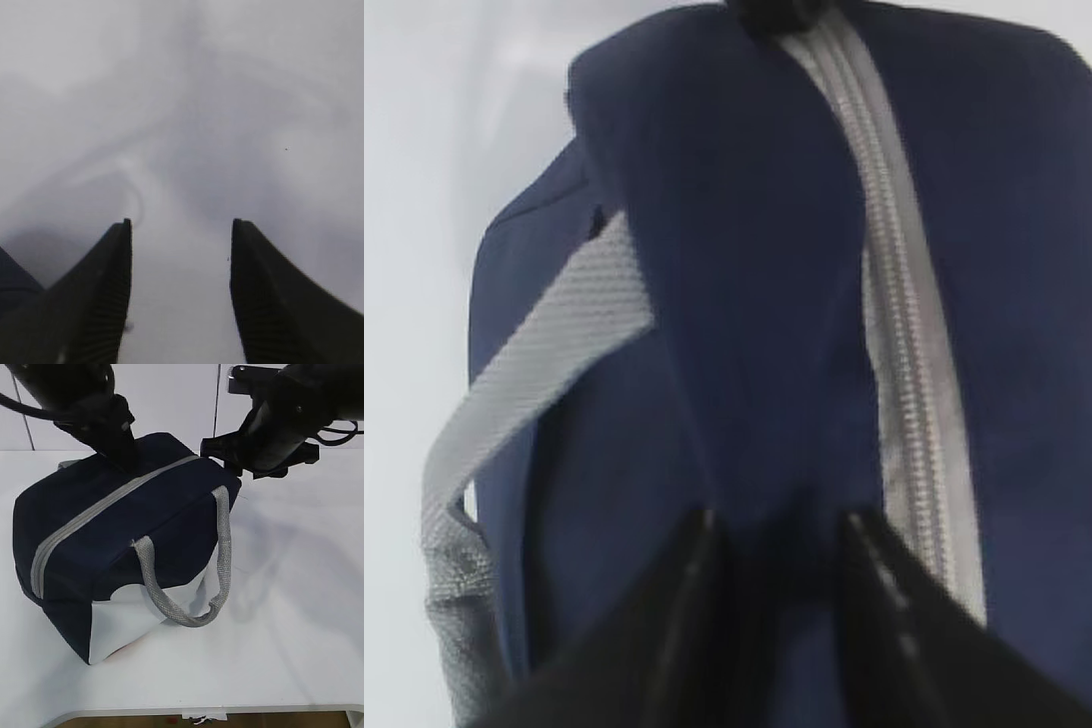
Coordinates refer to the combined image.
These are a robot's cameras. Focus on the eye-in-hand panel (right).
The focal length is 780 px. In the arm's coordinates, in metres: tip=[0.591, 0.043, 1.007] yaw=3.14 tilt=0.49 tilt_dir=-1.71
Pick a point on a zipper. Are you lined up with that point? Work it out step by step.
Zipper: at (895, 319)
Spot straight below the gripper: (782, 563)
Gap right in the picture ≈ 0.017 m
Gap up in the picture ≈ 0.038 m
Picture right, in the arm's axes = (cos(yaw), sin(yaw)) = (cos(3.14), sin(3.14)) = (-1.000, 0.002)
Picture up, in the arm's axes = (-sin(yaw), cos(yaw)) = (-0.002, -1.000)
Move = gap right × picture right + gap up × picture up = 0.017 × (-1.000, 0.002) + 0.038 × (-0.002, -1.000) = (-0.017, -0.038) m
New position = tip + move = (0.591, 0.043) + (-0.017, -0.038) = (0.574, 0.005) m
Length of the move = √((-0.017)² + (-0.038)²) = 0.042 m
Lined up (within 0.02 m)? 0.042 ≥ 0.02, so no
